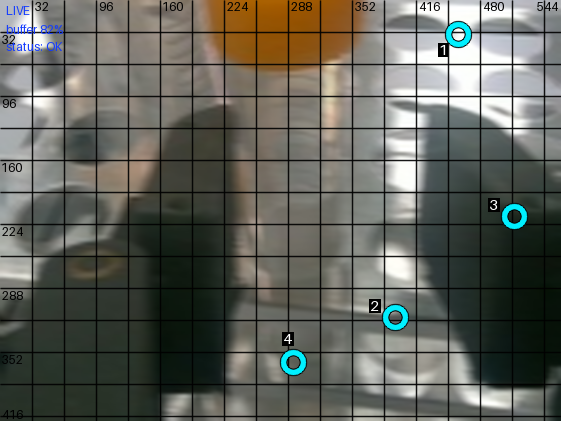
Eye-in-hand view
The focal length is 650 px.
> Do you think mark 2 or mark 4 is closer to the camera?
mark 2
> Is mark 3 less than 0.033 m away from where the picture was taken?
no
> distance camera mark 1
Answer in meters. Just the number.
0.164
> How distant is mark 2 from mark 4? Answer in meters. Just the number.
0.032
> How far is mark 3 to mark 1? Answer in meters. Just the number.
0.102
